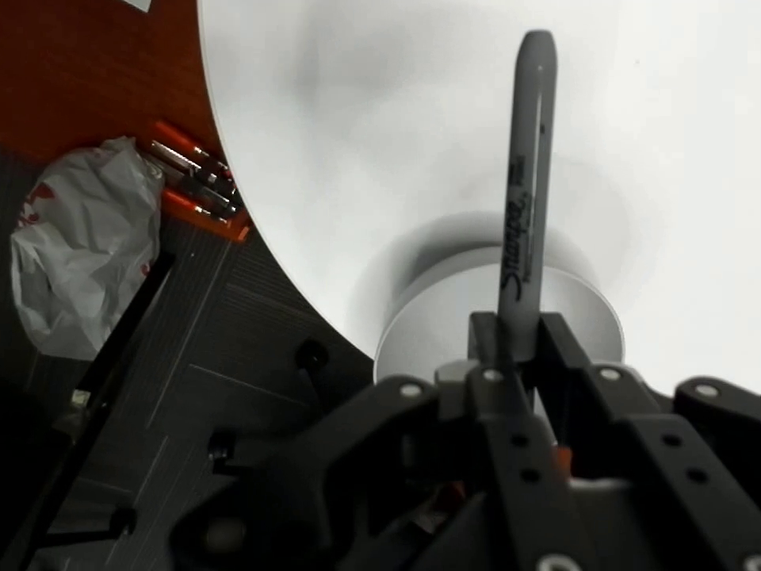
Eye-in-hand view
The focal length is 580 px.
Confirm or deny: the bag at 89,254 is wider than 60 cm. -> Nope
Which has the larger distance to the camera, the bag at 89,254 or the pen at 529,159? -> The bag is more distant.
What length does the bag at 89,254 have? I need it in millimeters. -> My estimate is 365 mm.
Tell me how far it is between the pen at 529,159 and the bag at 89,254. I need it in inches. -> Straight line: 37.7 in.
